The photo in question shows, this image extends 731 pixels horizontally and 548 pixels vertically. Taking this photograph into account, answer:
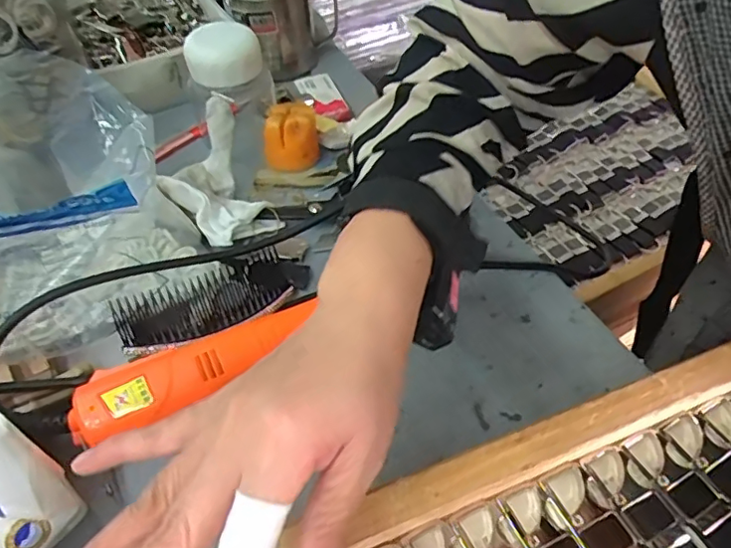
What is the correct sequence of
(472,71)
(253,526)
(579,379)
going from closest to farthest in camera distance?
(253,526)
(472,71)
(579,379)

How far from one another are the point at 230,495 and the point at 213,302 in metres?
0.231

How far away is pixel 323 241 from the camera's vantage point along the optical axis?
458mm

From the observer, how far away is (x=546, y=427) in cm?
27.3

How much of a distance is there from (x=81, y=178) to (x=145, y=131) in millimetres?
77

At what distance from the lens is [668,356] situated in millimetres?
487

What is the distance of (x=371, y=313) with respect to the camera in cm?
23.4

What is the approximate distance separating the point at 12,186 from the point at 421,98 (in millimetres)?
322

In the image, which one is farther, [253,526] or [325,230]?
[325,230]

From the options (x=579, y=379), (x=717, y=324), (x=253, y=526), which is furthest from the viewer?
(x=717, y=324)

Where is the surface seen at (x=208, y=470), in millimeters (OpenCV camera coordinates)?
(-55, 69, 197)

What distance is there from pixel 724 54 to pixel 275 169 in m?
0.358

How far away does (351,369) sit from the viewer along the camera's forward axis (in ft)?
0.696

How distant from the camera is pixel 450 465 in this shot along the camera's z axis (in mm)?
263

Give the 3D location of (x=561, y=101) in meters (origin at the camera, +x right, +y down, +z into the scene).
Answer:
(0.119, -0.105, 0.336)

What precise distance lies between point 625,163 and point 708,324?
378 mm

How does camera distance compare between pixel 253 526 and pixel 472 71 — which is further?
pixel 472 71

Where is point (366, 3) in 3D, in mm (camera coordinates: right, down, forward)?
(2, -438, 900)

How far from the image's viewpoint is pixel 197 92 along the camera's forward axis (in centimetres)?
50.1

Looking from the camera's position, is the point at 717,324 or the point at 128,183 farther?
the point at 717,324

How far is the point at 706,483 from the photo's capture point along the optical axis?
268 millimetres

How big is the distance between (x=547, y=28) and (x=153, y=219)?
0.957 feet

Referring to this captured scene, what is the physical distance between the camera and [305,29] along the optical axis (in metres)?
0.605
